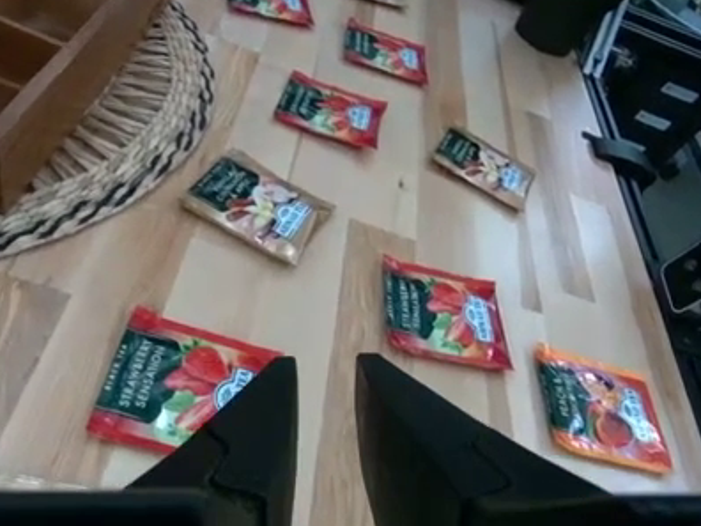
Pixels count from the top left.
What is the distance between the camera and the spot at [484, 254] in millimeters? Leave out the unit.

394

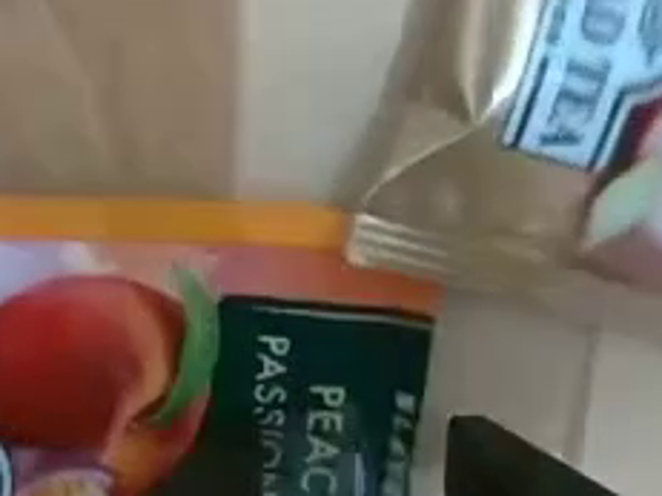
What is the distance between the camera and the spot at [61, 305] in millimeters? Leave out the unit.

100

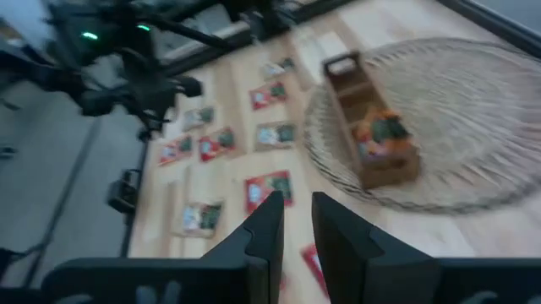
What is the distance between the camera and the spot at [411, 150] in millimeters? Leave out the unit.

327

